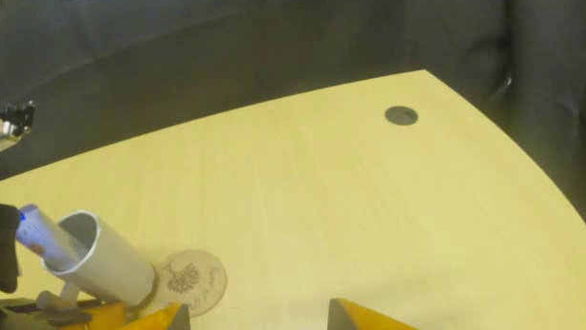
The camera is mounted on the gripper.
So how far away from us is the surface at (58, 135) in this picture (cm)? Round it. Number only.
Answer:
58
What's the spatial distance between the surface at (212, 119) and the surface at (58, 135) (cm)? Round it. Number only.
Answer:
41
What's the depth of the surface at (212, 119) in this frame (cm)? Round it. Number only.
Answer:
58
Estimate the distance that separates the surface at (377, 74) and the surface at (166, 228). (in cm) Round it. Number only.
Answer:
54
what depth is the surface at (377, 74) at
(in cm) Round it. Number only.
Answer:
62
